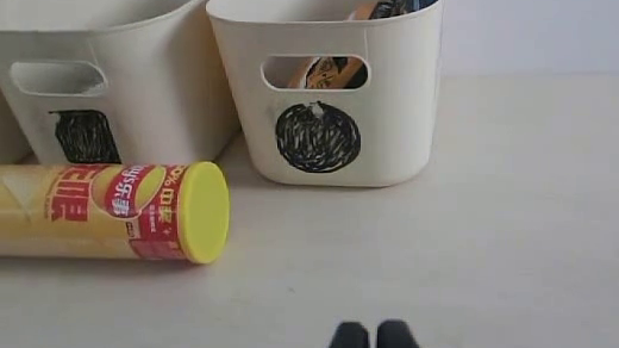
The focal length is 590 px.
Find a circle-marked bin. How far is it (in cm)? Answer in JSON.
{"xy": [379, 123], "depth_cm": 44.4}
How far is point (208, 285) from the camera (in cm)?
40.3
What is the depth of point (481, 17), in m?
0.628
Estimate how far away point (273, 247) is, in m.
0.432
